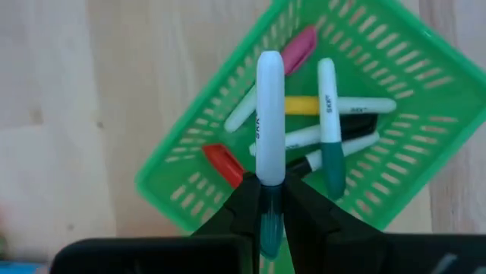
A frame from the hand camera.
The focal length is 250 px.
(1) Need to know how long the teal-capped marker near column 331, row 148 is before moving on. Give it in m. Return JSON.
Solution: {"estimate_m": 0.084}
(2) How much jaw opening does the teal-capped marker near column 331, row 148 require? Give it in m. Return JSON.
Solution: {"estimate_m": 0.011}
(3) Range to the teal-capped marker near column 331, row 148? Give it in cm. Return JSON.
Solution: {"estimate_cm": 14.6}
